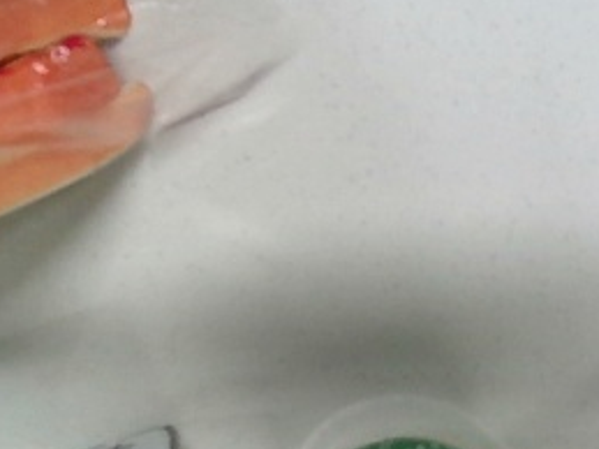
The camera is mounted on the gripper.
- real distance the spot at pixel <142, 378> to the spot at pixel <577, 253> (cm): 10.0
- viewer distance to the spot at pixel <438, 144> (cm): 18.6
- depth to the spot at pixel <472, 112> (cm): 18.3
